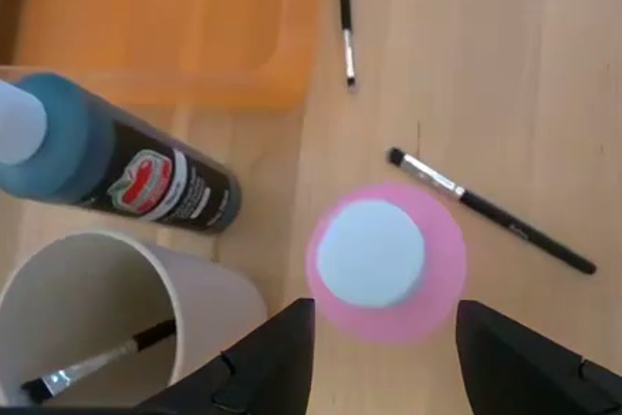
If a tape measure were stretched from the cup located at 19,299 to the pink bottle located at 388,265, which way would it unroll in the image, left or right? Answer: right
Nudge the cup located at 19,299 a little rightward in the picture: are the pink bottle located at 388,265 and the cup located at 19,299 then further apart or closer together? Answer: closer together
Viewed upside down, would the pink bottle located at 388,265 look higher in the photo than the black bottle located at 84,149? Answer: yes
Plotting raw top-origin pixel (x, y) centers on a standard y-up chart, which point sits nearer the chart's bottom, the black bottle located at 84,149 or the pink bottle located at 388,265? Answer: the black bottle
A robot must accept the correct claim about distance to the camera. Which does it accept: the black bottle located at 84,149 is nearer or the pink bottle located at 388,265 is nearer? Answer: the pink bottle is nearer
